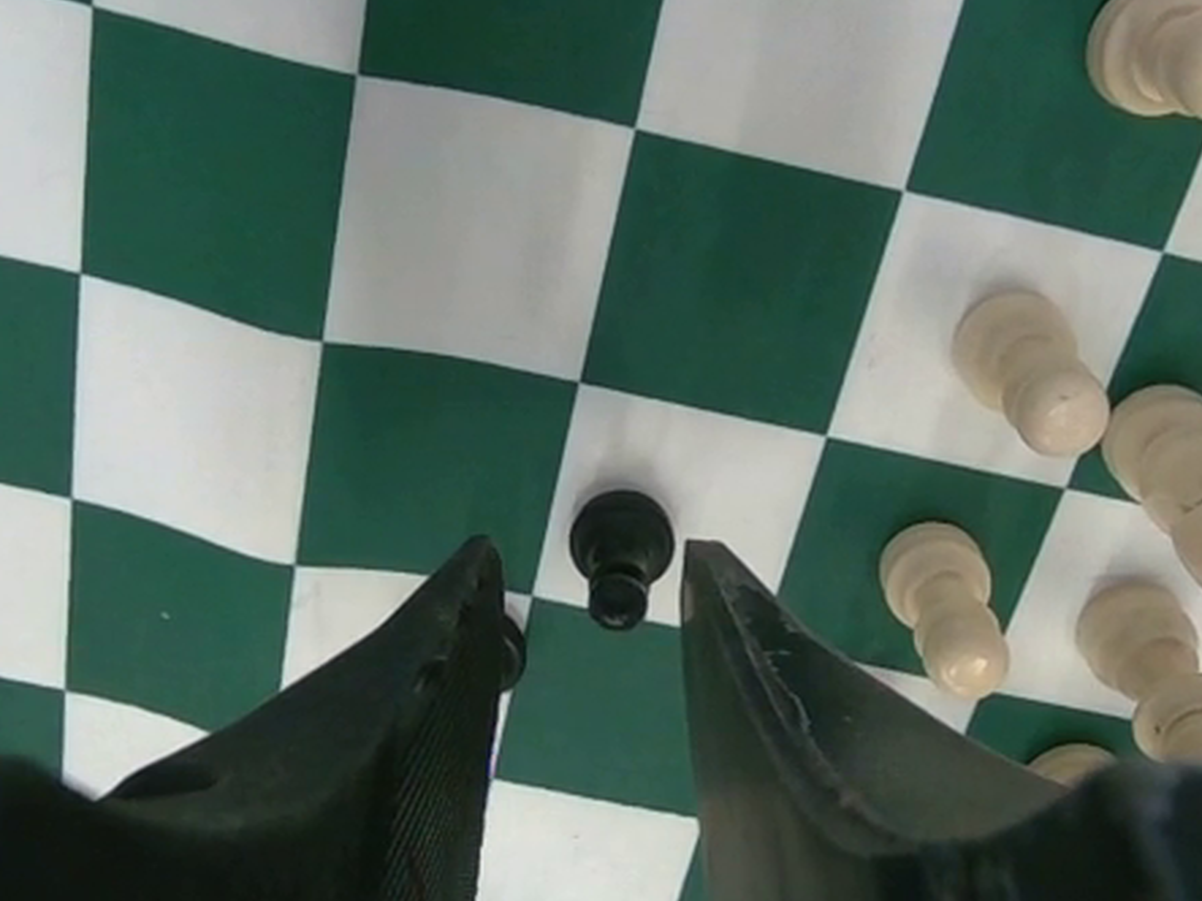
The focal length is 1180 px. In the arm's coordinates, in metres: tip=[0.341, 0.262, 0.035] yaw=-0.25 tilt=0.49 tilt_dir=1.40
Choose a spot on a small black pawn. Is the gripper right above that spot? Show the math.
Small black pawn: pixel (625, 541)
Going straight down, the gripper lands at: (603, 473)
Offset right in the image ~ 0.003 m
Offset up in the image ~ -0.008 m
Image right, in the arm's axes = (cos(yaw), sin(yaw)) = (cos(-0.25), sin(-0.25)) = (0.969, -0.247)
Image up, in the arm's axes = (-sin(yaw), cos(yaw)) = (0.247, 0.969)
Move = offset right * image right + offset up * image up = 0.003 * (0.969, -0.247) + (-0.008) * (0.247, 0.969) = (0.001, -0.008) m
New position = tip + move = (0.341, 0.262) + (0.001, -0.008) = (0.342, 0.254) m
Distance to move = sqrt(0.001**2 + (-0.008)**2) = 0.008 m
Lined up (within 0.02 m)? 0.008 < 0.02, so yes
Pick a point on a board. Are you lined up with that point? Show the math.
Board: pixel (383, 150)
Going straight down, the gripper lands at: (603, 473)
Offset right in the image ~ -0.029 m
Offset up in the image ~ 0.047 m
Image right, in the arm's axes = (cos(yaw), sin(yaw)) = (cos(-0.25), sin(-0.25)) = (0.969, -0.247)
Image up, in the arm's axes = (-sin(yaw), cos(yaw)) = (0.247, 0.969)
Move = offset right * image right + offset up * image up = -0.029 * (0.969, -0.247) + 0.047 * (0.247, 0.969) = (-0.016, 0.053) m
New position = tip + move = (0.341, 0.262) + (-0.016, 0.053) = (0.325, 0.315) m
Distance to move = sqrt((-0.016)**2 + 0.053**2) = 0.055 m
Lined up (within 0.02 m)? 0.055 >= 0.02, so no
